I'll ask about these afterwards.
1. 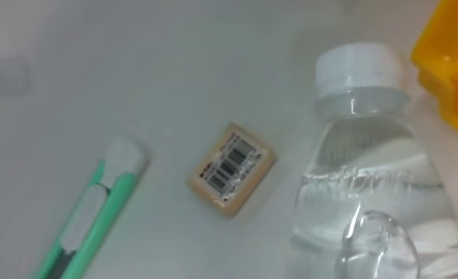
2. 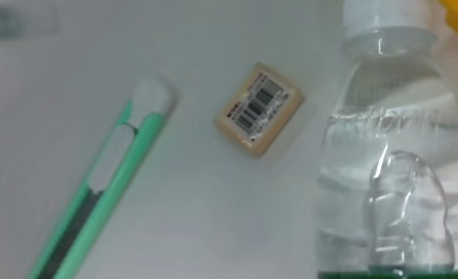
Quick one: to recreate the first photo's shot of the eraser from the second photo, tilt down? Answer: no
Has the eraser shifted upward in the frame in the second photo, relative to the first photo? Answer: yes
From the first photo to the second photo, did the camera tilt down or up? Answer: down
